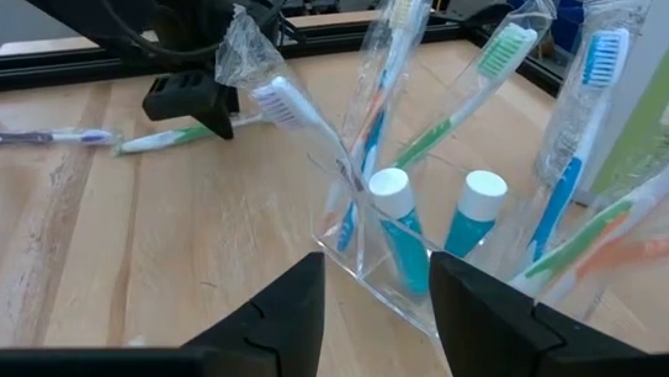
Prompt: Looking at this photo, what's the depth of point (405, 312)?
(1) 26.0 cm
(2) 47.0 cm
(3) 153.3 cm
(4) 84.9 cm
Response: (1) 26.0 cm

Prompt: Point (287, 325) is how far from the camera?
(1) 3.9 cm
(2) 6.4 cm
Response: (2) 6.4 cm

Prompt: Check whether the distance from the camera to point (125, 190) exceeds 80 cm.
(1) Yes
(2) No
Response: (2) No

